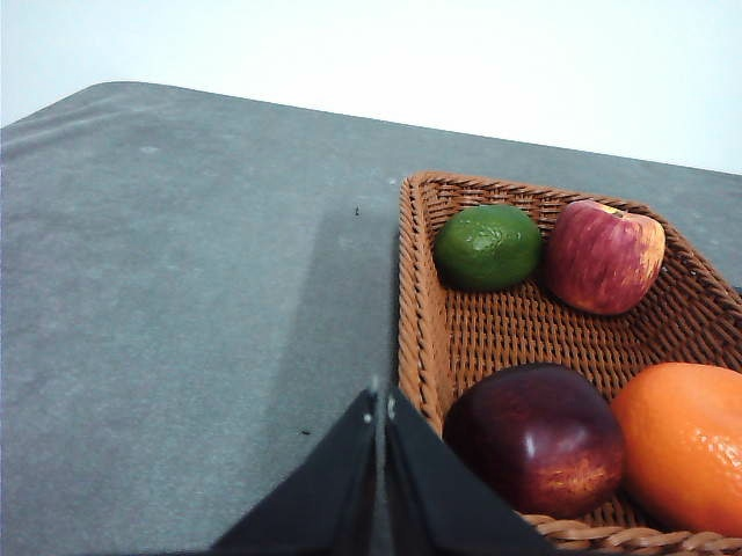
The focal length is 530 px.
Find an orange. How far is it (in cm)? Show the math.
Position in the image: (683, 445)
Endpoints: (677, 363), (677, 525)
Size in pixels = 525 - 363 = 162 px
Physical size: about 6.9 cm
Distance from the camera = focal length * physical size / size in pixels = 530 * 6.9 / 162 = 22.6 cm
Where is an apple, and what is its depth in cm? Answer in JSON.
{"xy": [603, 256], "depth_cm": 32.6}
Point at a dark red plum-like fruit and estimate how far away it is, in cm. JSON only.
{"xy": [536, 438], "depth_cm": 19.1}
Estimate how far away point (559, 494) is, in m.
0.19
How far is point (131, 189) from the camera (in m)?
0.44
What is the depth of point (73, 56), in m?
0.69
